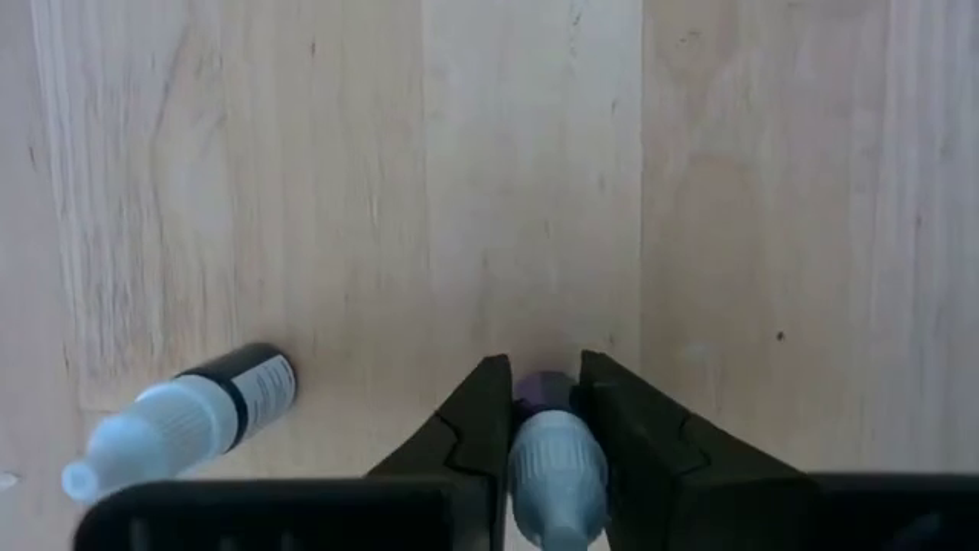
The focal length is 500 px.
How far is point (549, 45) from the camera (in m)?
0.10
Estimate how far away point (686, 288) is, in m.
0.10
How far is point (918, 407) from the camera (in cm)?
10.1
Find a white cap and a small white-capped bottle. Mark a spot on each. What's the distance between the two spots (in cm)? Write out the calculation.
White cap: pixel (175, 429), depth ≈ 8.3 cm
Small white-capped bottle: pixel (199, 412), depth ≈ 8.8 cm
Offset in the image plane ≈ 0.2 cm
Depth offset = 8.8 − 8.3 = 0.5 cm
Straight-line distance = √(offset in the image plane² + depth offset²) = √(0.2² + 0.5²) = 0.5 cm
